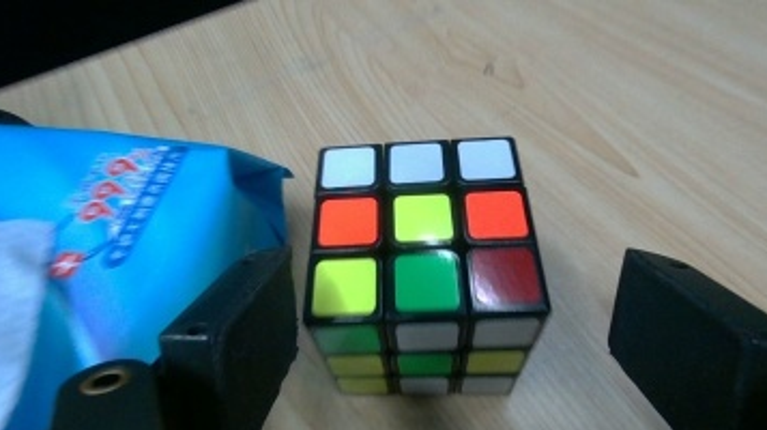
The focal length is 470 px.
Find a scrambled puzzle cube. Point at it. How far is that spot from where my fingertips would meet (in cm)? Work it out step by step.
Where the fingertips would meet: at (444, 293), depth ≈ 11.2 cm
Scrambled puzzle cube: at (426, 263), depth ≈ 9.6 cm
Forward = object depth - fingertip depth = 9.6 - 11.2 = -1.6 cm
Right of the fingertips ≈ -0.5 cm
Down from the fingertips ≈ -0.7 cm
Straight-line distance = sqrt(forward^2 + right^2 + down^2) = sqrt((-1.6)^2 + (-0.5)^2 + (-0.7)^2) = 1.8 cm
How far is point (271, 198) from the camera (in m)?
0.15
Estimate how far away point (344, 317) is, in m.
0.09
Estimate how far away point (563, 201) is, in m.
0.19
